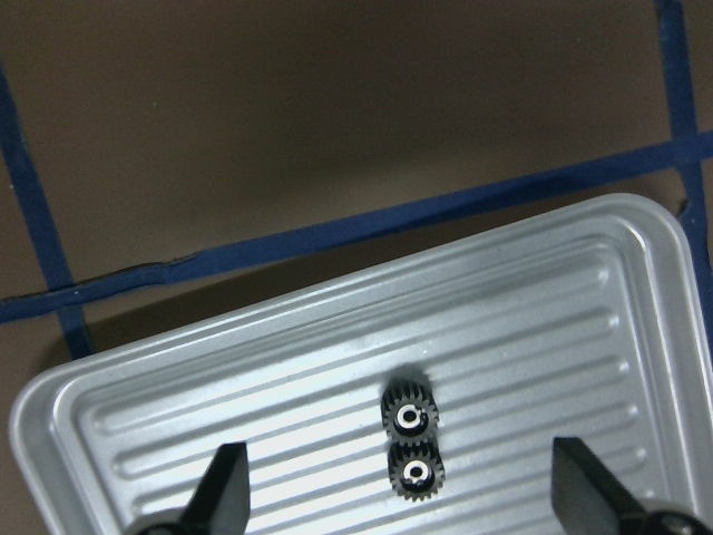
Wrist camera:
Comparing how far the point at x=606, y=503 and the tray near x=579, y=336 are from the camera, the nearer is the point at x=606, y=503.
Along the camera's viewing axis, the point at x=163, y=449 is 205 millimetres out.
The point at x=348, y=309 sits 198 millimetres from the camera.
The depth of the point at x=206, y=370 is 201 millimetres.
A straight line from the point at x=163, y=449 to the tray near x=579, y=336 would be 170 millimetres long.
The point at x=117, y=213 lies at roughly 192 millimetres from the camera.
